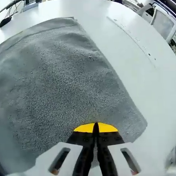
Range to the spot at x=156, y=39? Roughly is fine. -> 31 cm
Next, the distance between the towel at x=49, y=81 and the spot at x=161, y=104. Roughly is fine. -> 27 cm
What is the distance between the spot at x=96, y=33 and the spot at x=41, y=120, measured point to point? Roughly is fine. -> 23 cm
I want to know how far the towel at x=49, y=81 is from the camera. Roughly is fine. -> 12 cm
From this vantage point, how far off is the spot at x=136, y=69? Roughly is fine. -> 17 cm
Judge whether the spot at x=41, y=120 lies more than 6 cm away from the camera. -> yes
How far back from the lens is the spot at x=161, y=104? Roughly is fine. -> 16 cm
